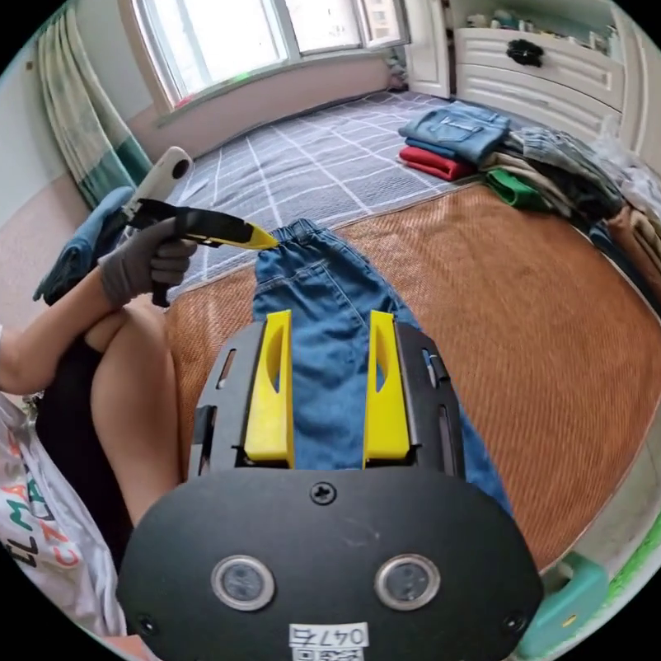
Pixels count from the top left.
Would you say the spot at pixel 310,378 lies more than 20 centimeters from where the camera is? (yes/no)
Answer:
Yes.
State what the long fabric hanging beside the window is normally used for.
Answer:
It is a curtain, normally used to block light and give privacy.
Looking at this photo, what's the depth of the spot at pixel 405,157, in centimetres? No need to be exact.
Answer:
57
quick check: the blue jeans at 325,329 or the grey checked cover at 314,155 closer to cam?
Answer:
blue jeans
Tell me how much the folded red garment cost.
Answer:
The photo can't show its price.
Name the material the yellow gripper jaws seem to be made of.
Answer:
They seem to be made of plastic.
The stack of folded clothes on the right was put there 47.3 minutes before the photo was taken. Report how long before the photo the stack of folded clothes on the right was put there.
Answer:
47.3 minutes
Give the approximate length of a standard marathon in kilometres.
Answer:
About 42.2 kilometres
